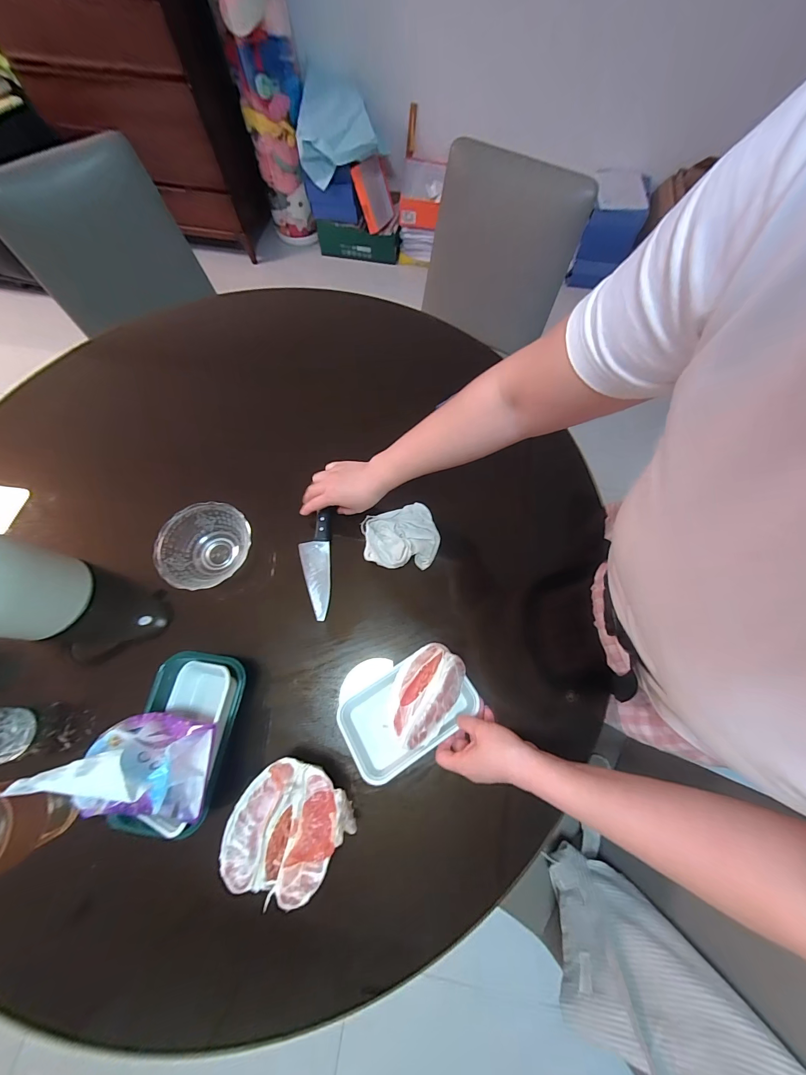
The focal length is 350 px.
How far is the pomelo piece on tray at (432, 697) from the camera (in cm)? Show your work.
Opposite edges: (457, 655), (400, 746)
Physical size ≈ 13.9 cm
Size in pixels = sqrt((457 - 400)^2 + (746 - 655)^2) = 107 px
Distance = focal length * physical size / size in pixels = 350 * 13.9 / 107 = 45.5 cm
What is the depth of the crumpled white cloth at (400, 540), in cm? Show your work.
Opposite edges: (363, 536), (440, 536)
Physical size ≈ 12.4 cm
Size in pixels = 440 - 363 = 77 px
Distance = focal length * physical size / size in pixels = 350 * 12.4 / 77 = 56.4 cm
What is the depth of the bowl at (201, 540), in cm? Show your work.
Opposite edges: (153, 546), (251, 546)
Physical size ≈ 15.0 cm
Size in pixels = 251 - 153 = 98 px
Distance = focal length * physical size / size in pixels = 350 * 15.0 / 98 = 53.6 cm
